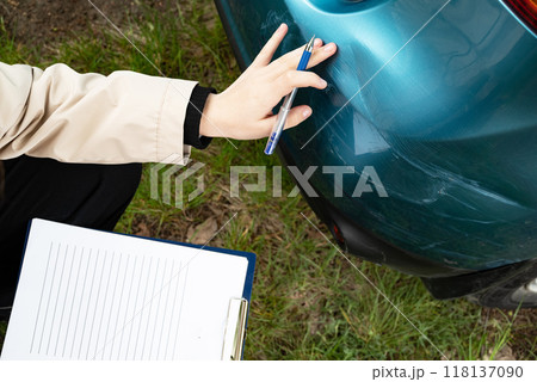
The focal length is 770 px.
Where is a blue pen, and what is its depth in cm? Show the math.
Position in the image: (288, 103)
Opposite edges: (267, 154), (314, 35)
Size in pixels = sqrt((314 - 267)^2 + (154 - 35)^2) = 128 px
Physical size: about 14.0 cm
Depth = focal length * physical size / size in pixels = 770 * 14.0 / 128 = 84.2 cm
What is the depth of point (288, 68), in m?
0.796
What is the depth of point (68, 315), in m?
0.891
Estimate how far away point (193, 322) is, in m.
0.878
